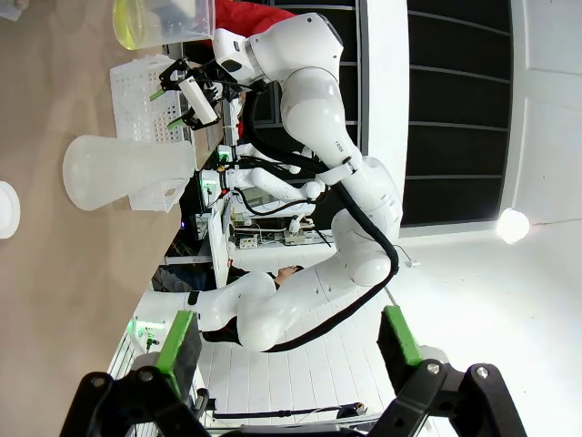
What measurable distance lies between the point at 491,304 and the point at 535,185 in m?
2.102

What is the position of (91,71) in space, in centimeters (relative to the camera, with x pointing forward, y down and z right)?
(39.9, -23.2, -30.1)

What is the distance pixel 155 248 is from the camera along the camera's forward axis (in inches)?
27.54

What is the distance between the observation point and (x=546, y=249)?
377.5cm

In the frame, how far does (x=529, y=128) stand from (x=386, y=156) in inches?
93.14

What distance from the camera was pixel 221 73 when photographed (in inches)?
18.10

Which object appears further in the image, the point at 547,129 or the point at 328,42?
the point at 547,129

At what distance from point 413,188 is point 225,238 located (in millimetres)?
3521

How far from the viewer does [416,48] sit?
3.884m

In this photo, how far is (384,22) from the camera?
3.676 m

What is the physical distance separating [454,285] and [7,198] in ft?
14.193

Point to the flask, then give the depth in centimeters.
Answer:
[128, 172], 37.7 centimeters

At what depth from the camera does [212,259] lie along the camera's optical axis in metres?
2.061

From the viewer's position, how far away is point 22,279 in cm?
25.4

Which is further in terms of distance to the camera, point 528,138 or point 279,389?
point 528,138

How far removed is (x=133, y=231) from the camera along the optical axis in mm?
576

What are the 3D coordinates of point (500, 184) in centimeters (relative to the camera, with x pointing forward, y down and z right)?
(481.3, -68.4, 361.8)

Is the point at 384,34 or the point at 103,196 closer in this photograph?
the point at 103,196
